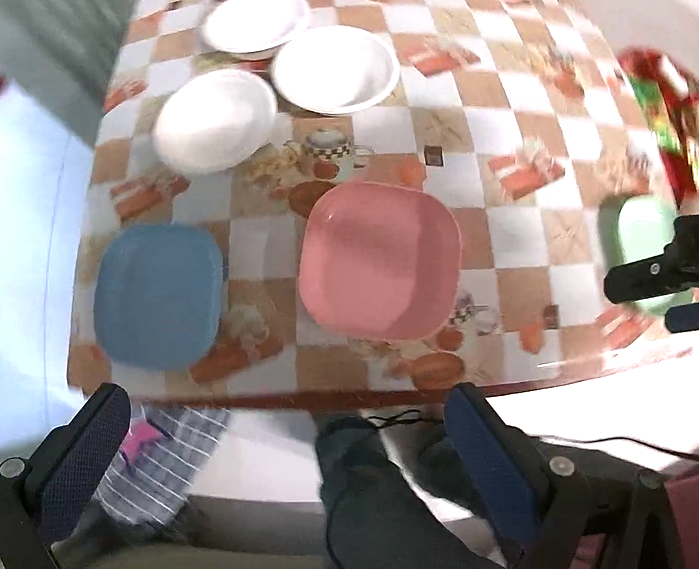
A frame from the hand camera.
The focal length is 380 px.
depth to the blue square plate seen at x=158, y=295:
33.9 cm
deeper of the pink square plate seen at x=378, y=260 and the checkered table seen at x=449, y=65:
The checkered table
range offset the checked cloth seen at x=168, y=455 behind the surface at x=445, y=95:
37.3 cm
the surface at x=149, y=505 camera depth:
73.4 cm
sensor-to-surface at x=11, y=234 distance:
98.7 cm
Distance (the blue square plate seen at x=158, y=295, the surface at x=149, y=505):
75.3 cm
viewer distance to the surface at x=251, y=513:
82.2 cm
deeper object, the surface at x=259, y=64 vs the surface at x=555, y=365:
The surface at x=259, y=64
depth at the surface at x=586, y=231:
37.6 cm
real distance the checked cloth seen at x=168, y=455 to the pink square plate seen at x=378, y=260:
77.4 cm
